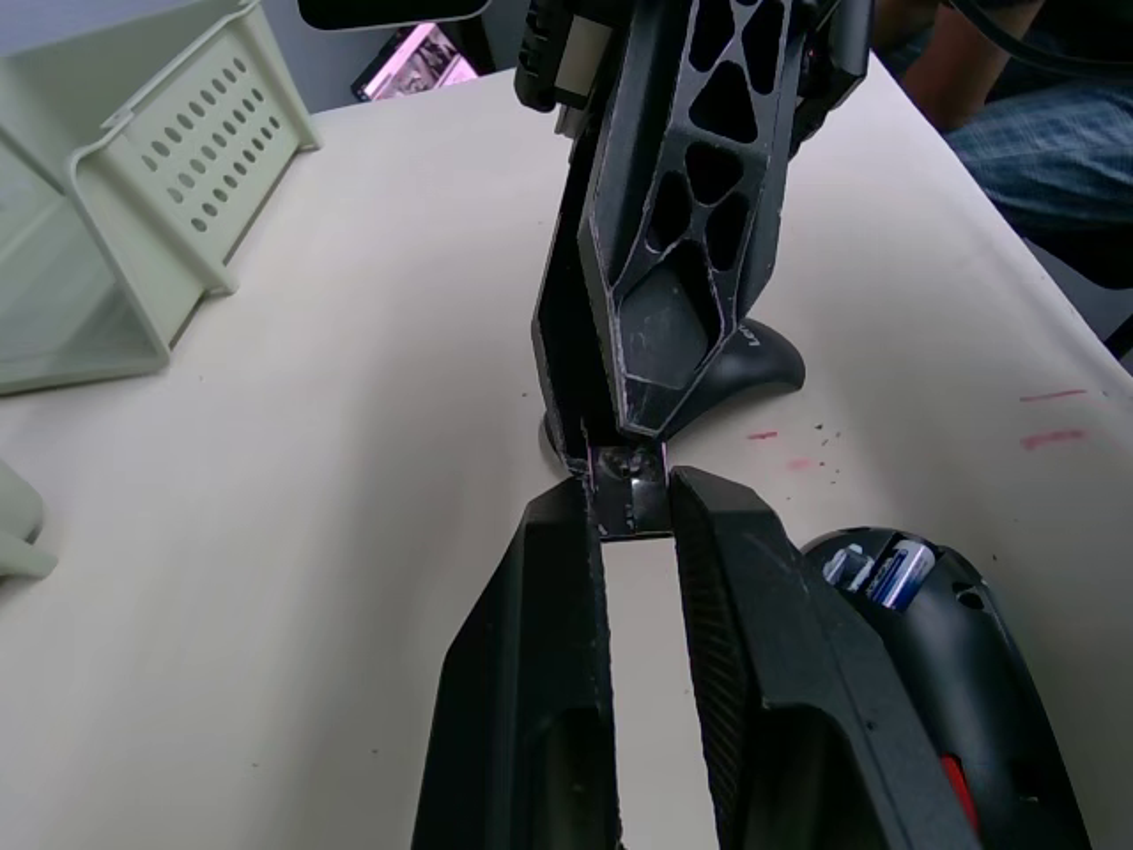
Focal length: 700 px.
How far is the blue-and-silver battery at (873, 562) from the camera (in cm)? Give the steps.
Real size ≈ 2.4 cm
Edge pixels: (841, 549), (921, 582)
Size in pixels = √((921 - 841)² + (582 - 549)²) = 87 px
Distance = focal length · real size / size in pixels = 700 · 2.4 / 87 = 19.3 cm
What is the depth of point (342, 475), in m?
0.319
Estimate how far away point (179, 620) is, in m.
0.286
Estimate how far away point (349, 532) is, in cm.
29.5
